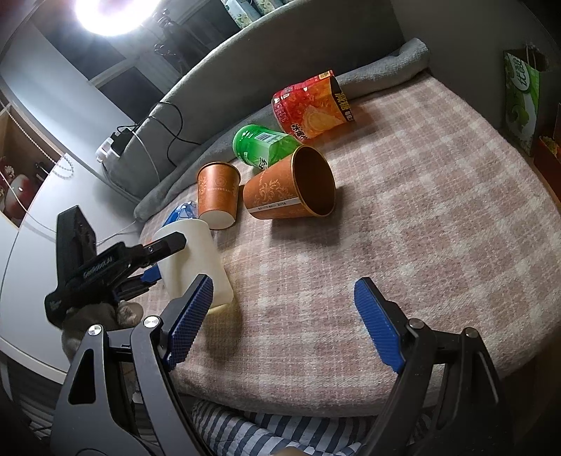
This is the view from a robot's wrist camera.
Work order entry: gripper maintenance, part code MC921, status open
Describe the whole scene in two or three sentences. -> A rounded table covered with a checked cloth holds several cans and other containers, including copper-coloured, green and white ones, along with a red and orange package. A black robot arm labelled SCHUNK reaches in from the left, near the white container. Black gripper fingers with blue tips extend into view from the bottom, and a bright light shines at the top left.
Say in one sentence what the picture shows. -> The picture shows a gripper's view of a cloth-covered table with cans and a red package on it, while another robot arm reaches in from the left.
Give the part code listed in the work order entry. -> MC921
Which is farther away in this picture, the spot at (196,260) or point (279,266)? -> point (279,266)
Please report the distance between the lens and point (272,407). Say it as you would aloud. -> fourteen centimetres
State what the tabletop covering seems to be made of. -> Woven fabric
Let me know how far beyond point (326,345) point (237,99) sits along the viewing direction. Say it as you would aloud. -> twenty-one centimetres
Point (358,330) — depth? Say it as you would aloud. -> fourteen centimetres
